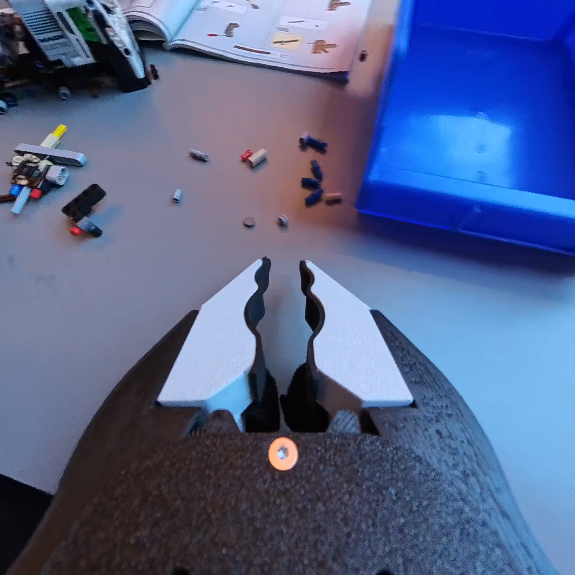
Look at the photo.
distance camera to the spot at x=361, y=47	10.1 inches.
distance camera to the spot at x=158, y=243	7.1 inches.
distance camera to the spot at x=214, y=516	1.6 inches.
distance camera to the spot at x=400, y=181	5.4 inches.
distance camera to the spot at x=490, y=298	6.5 inches.
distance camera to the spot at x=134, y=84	9.1 inches.
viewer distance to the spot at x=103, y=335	6.2 inches.
